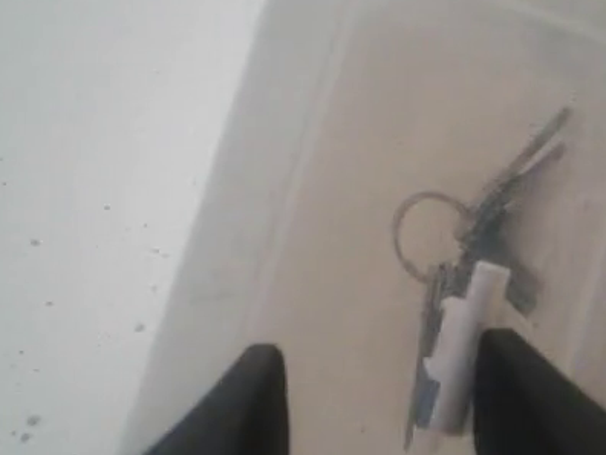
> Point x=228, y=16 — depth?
About 41.4 centimeters from the camera.
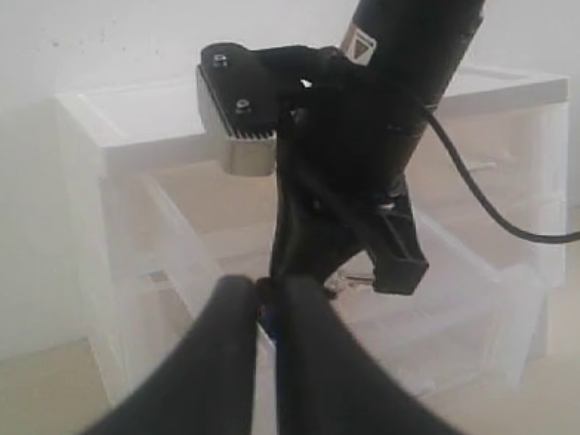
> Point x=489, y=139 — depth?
About 55.3 centimeters from the camera.
